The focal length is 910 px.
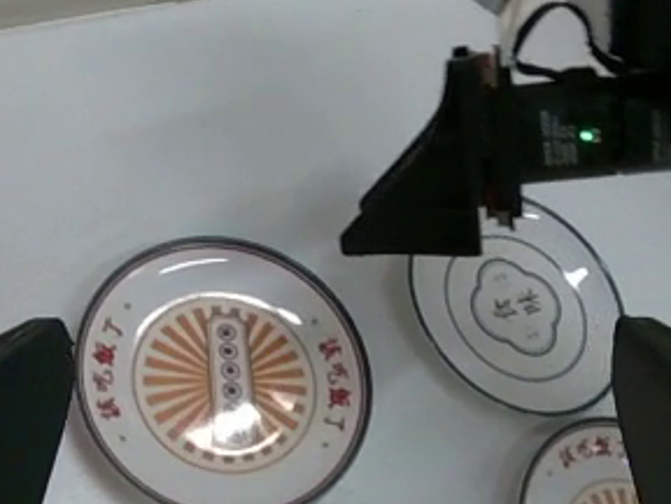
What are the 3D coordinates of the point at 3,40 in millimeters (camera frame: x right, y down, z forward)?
(-222, -141, 613)

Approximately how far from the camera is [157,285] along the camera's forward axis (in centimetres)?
56.0

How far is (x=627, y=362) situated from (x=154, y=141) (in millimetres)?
515

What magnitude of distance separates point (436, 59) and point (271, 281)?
283mm

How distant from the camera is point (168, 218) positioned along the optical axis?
0.593 meters

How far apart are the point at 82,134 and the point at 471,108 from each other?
278mm

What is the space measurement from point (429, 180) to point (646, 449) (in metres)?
0.350

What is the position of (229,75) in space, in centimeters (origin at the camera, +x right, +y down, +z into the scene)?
(-7.7, -12.9, 67.2)

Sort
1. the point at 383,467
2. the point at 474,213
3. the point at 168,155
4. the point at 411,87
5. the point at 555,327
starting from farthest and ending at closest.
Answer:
the point at 411,87
the point at 555,327
the point at 168,155
the point at 383,467
the point at 474,213

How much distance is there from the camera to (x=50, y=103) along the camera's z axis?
1.976 ft

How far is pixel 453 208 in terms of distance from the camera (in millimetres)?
476

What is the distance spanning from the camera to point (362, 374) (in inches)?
22.57

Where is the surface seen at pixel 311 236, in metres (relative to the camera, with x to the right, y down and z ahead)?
(-0.016, -0.010, 0.627)

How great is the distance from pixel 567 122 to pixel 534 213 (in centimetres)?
23.8

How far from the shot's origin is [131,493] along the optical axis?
498 mm

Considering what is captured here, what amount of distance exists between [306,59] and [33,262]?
0.904 ft

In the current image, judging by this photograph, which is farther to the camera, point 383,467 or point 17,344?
point 383,467

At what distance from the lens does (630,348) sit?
5.47 inches

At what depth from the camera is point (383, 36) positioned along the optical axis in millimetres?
754

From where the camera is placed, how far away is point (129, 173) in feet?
1.963

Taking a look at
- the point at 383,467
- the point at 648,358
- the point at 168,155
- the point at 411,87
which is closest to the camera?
the point at 648,358

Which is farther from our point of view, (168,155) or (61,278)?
(168,155)
